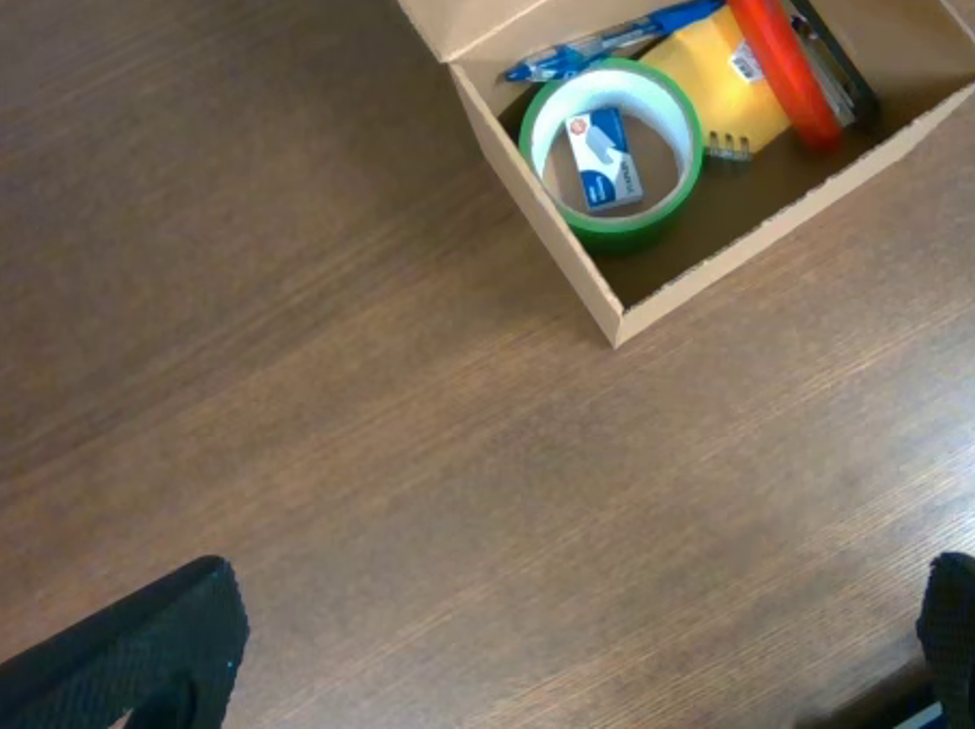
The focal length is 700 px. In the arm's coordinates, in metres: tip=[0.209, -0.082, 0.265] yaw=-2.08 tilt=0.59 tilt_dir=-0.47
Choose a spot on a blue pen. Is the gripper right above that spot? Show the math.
Blue pen: at (569, 59)
Where the gripper would land: (605, 478)
Gap right in the picture ≈ -0.016 m
Gap up in the picture ≈ 0.202 m
Picture right, in the arm's axes = (cos(yaw), sin(yaw)) = (cos(-2.08), sin(-2.08)) = (-0.487, -0.873)
Picture up, in the arm's axes = (-sin(yaw), cos(yaw)) = (0.873, -0.487)
Move = gap right × picture right + gap up × picture up = -0.016 × (-0.487, -0.873) + 0.202 × (0.873, -0.487) = (0.184, -0.084) m
Target = tip + move = (0.209, -0.082) + (0.184, -0.084) = (0.393, -0.166) m
Length of the move = √(0.184² + (-0.084)²) = 0.202 m
Lined up (within 0.02 m)? 0.202 ≥ 0.02, so no
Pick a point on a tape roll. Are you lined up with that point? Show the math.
Tape roll: at (625, 84)
Where the gripper would land: (605, 478)
Gap right in the picture ≈ 0.011 m
Gap up in the picture ≈ 0.201 m
Picture right, in the arm's axes = (cos(yaw), sin(yaw)) = (cos(-2.08), sin(-2.08)) = (-0.487, -0.873)
Picture up, in the arm's axes = (-sin(yaw), cos(yaw)) = (0.873, -0.487)
Move = gap right × picture right + gap up × picture up = 0.011 × (-0.487, -0.873) + 0.201 × (0.873, -0.487) = (0.170, -0.107) m
Target = tip + move = (0.209, -0.082) + (0.170, -0.107) = (0.379, -0.189) m
Length of the move = √(0.170² + (-0.107)²) = 0.201 m
Lined up (within 0.02 m)? 0.201 ≥ 0.02, so no
